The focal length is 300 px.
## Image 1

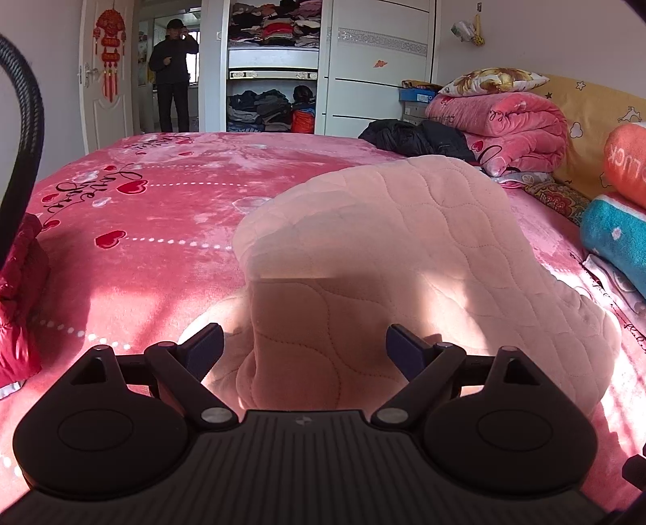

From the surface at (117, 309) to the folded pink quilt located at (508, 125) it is 109.2 cm.
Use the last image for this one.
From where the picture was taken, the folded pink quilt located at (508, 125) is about 74.8 cm away.
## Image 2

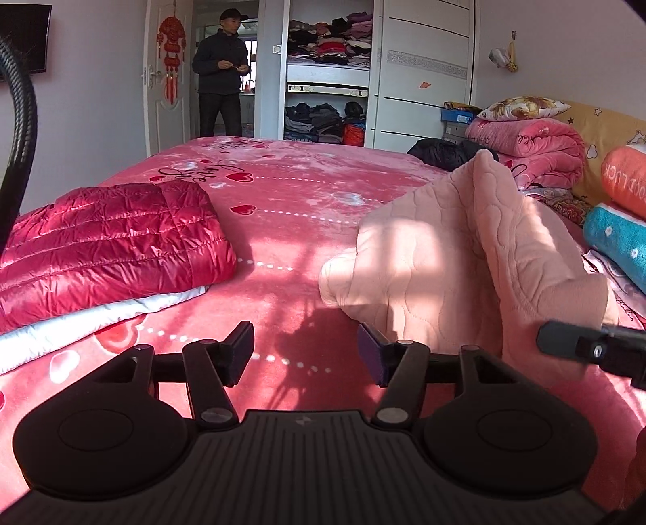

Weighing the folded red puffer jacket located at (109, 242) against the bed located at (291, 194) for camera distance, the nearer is the folded red puffer jacket.
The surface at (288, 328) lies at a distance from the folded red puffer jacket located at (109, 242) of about 21.7 cm.
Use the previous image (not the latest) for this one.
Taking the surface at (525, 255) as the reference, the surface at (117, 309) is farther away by 3.7 cm.
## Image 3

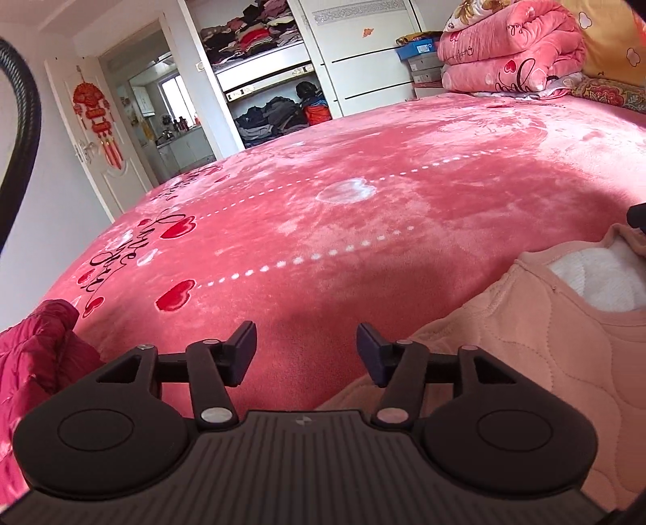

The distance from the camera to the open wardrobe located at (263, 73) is 174.0 cm.
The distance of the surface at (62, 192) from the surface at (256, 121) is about 142.5 cm.
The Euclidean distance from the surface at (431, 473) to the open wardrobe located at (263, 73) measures 214.9 cm.
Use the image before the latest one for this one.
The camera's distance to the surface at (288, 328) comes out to 32.4 cm.
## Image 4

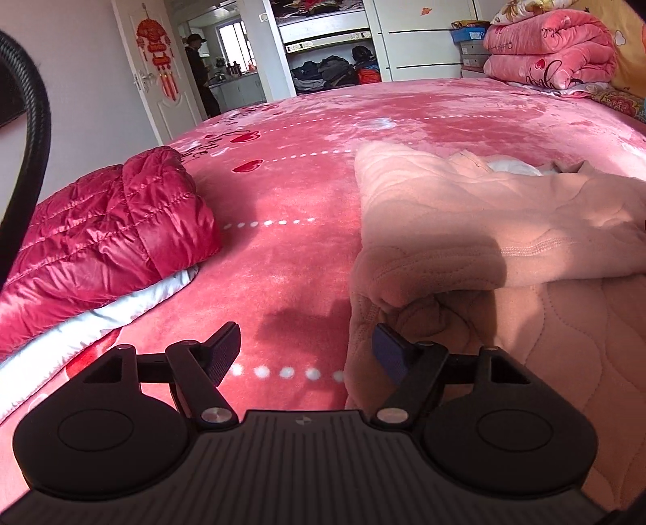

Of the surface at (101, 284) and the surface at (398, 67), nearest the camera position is the surface at (101, 284).
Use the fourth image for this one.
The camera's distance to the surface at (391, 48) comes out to 168.6 cm.
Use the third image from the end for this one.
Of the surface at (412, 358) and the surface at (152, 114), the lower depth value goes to the surface at (412, 358).
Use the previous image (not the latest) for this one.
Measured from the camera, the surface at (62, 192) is 138.6 cm away.
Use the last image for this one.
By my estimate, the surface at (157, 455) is 4.4 cm from the camera.
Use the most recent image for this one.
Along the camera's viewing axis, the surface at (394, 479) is 4.1 cm out.
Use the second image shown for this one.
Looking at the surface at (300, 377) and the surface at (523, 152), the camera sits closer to the surface at (300, 377).
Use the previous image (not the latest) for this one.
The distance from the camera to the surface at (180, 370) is 9.1 cm.
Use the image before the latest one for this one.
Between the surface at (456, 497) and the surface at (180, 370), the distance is 9.0 cm.
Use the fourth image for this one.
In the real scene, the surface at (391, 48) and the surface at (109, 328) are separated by 224.4 cm, point to point.
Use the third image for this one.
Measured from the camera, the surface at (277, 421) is 5.9 cm away.
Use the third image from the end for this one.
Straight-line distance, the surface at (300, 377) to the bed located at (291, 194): 48.1 cm.
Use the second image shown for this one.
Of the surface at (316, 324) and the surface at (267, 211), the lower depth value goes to the surface at (316, 324).
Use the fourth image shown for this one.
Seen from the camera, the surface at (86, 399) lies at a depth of 5.4 cm.
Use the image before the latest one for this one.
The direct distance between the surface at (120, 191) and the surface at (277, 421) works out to 238.9 cm.
